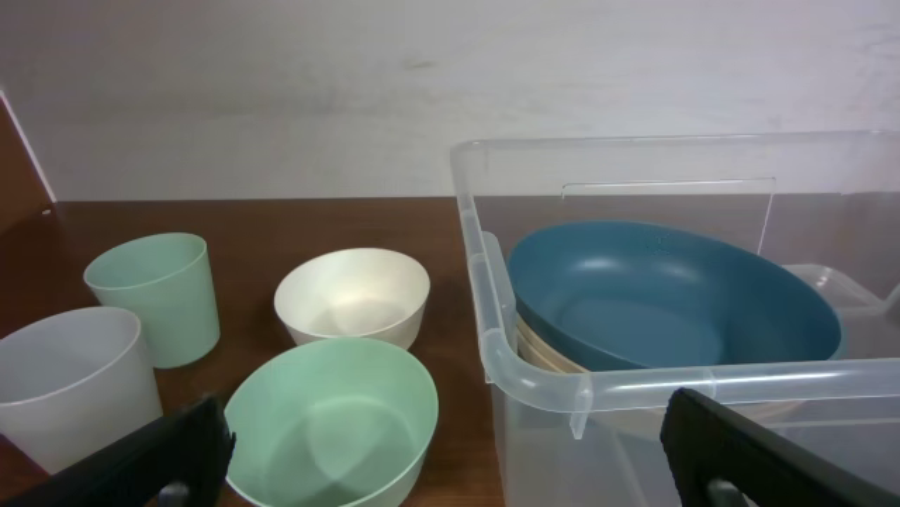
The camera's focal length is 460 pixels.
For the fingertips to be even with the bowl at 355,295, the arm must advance 27.5cm.
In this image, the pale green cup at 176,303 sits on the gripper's left.
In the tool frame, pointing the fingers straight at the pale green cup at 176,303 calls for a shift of 19.2cm left and 9.8cm down.
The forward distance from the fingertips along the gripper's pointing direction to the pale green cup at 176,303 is 19.8cm.
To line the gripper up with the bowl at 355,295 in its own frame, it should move 8.5cm left and 13.7cm down.
